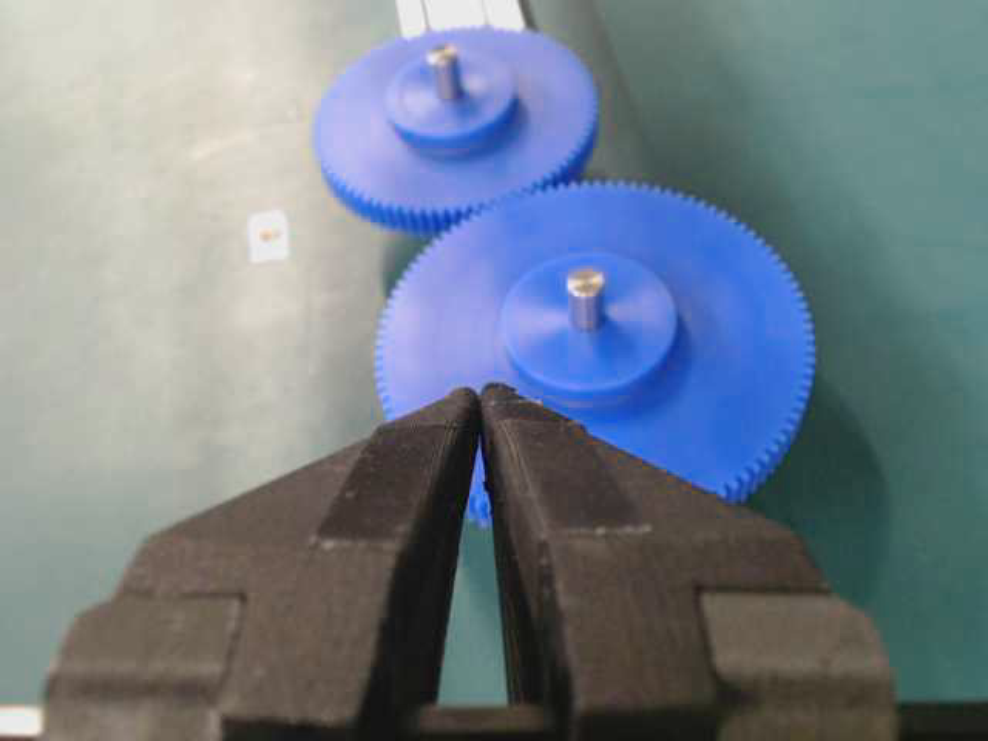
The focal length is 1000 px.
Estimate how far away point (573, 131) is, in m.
0.407
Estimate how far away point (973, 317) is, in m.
0.389
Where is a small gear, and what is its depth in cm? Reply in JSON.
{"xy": [448, 122], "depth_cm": 39.9}
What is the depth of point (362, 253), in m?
0.448
